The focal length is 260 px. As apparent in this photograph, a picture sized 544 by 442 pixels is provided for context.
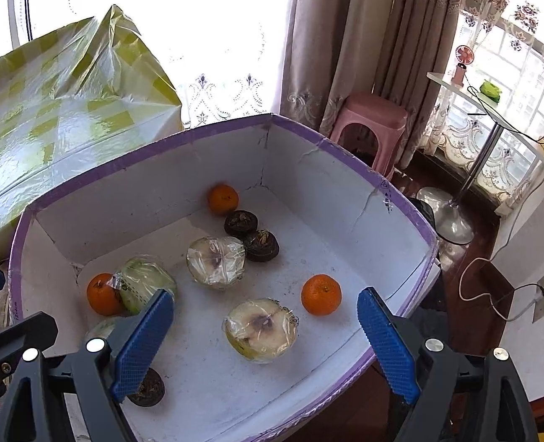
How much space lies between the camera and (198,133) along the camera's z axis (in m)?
0.258

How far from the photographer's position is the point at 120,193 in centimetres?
23.5

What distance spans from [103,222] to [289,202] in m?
0.234

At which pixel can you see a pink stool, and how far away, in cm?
[370,122], 96.4 cm

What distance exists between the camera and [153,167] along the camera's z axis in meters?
0.245

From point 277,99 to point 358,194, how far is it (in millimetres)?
964

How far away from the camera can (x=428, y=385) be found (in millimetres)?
50

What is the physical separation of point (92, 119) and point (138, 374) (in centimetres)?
34.9

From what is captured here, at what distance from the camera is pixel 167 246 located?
288mm

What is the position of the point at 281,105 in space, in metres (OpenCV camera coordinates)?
(0.043, -0.511, 1.067)

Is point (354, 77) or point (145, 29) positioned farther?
point (354, 77)

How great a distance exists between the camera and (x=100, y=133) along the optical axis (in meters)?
0.252

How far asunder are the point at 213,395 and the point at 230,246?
5.84 inches

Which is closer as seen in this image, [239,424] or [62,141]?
[239,424]

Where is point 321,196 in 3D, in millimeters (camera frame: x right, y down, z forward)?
(58, -29, 300)

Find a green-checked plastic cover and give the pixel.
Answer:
[14, 122]

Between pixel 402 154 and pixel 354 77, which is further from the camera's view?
pixel 402 154

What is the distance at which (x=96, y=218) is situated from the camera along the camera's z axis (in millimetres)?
230

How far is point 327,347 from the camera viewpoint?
0.230 meters

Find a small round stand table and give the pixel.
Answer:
[498,121]
